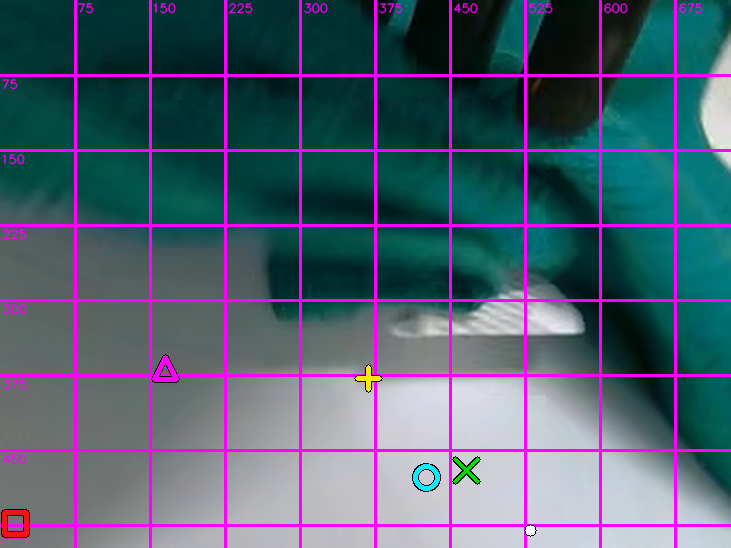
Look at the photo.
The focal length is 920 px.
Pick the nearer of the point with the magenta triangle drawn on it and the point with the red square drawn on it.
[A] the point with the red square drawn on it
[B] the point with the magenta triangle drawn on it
A
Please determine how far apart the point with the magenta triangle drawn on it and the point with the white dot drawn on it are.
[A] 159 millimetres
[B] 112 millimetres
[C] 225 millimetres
B
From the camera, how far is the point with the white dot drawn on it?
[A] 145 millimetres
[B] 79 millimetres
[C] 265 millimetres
C
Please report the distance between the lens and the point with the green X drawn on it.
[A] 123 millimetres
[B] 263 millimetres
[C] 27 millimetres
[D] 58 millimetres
B
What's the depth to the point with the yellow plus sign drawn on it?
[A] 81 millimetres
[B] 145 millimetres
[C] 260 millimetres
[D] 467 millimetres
C
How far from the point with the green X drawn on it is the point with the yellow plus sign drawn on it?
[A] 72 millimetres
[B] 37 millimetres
B
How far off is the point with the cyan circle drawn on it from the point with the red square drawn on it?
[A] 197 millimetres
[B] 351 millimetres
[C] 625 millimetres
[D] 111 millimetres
D
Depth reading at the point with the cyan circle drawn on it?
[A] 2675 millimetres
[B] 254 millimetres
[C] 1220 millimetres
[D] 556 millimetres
B
